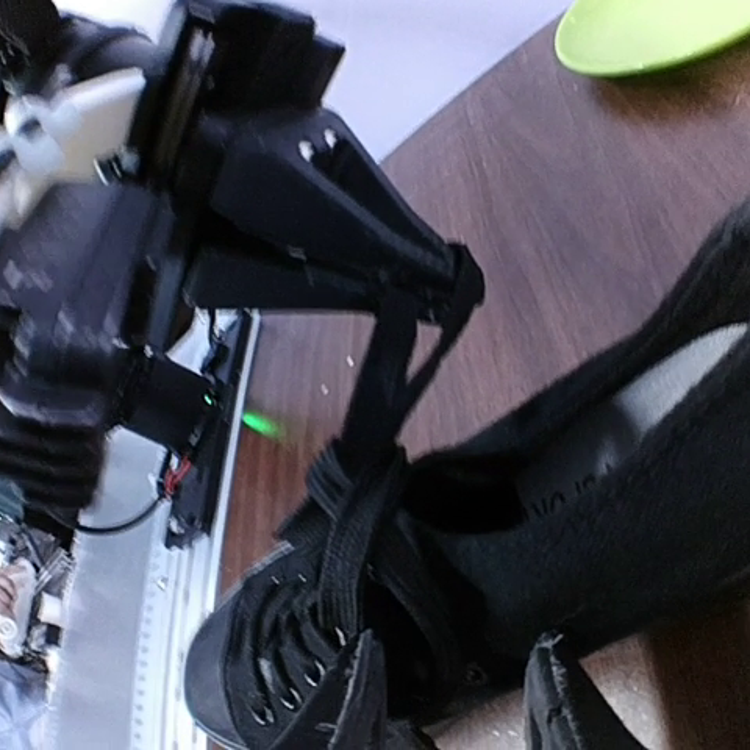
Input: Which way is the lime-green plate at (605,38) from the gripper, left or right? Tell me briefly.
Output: Right!
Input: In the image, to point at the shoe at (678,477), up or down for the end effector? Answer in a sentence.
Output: Nudge it up.
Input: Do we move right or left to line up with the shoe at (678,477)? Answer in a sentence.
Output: For the shoe at (678,477), it's right.
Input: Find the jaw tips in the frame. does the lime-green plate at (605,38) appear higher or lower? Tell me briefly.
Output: The lime-green plate at (605,38) is higher in the frame.
